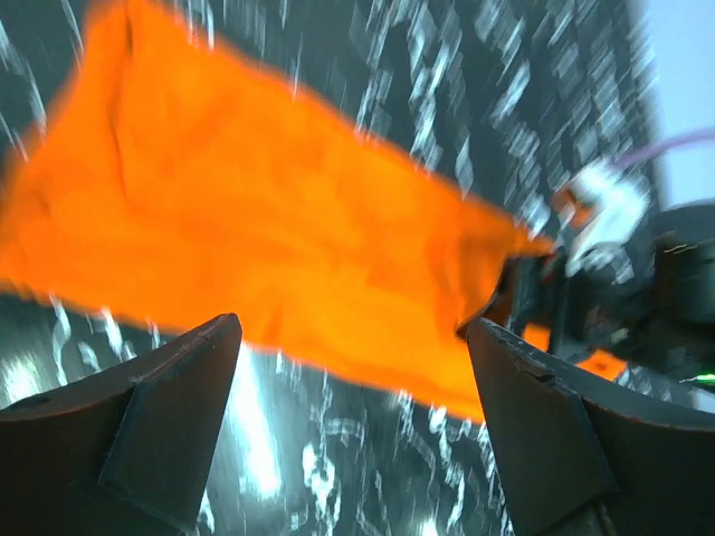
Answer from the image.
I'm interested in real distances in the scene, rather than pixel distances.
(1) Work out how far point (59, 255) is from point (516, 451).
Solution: 12.0 in
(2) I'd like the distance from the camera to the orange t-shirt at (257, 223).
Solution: 13.4 in
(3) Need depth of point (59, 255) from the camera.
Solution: 11.3 in
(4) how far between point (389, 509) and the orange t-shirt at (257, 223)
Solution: 11.2 in
